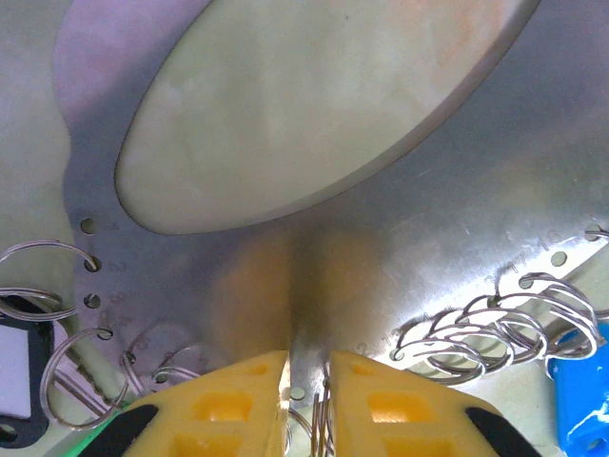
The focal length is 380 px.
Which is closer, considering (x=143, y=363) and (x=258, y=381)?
(x=258, y=381)

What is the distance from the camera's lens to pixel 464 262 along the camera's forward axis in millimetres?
98

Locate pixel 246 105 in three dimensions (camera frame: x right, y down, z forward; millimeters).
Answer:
(-13, -28, 85)

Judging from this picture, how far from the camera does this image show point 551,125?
89mm

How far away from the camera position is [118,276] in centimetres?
9.5

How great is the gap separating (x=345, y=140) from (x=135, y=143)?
1.94 inches

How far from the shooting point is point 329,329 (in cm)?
10.2

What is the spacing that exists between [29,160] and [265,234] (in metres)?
0.058

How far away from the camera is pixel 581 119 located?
0.089 metres

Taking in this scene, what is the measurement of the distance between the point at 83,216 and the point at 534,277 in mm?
118

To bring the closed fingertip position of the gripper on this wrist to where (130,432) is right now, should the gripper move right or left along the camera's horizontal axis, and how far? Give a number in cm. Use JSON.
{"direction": "left", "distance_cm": 2.8}

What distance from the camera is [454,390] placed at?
0.070m

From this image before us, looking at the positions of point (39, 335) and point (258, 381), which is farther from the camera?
point (39, 335)

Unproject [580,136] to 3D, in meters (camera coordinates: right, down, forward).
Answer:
(0.068, -0.022, 0.090)

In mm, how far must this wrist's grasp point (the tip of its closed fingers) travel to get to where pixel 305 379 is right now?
17

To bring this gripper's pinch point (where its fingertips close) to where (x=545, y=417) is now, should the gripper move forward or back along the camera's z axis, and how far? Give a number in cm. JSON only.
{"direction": "forward", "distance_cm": 1.8}

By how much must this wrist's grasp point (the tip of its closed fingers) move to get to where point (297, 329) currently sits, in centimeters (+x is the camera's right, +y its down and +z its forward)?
(-0.3, -0.2, 0.6)

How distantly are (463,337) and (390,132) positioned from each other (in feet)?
0.199

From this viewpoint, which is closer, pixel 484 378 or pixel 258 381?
pixel 258 381

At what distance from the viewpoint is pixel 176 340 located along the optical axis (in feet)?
0.331

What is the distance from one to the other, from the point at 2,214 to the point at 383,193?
0.093 metres

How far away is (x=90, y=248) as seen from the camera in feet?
0.305

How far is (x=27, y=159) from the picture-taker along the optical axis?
0.284 ft

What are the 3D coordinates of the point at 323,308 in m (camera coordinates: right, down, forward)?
(0.005, 0.022, 0.100)

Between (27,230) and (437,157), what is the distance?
0.335ft
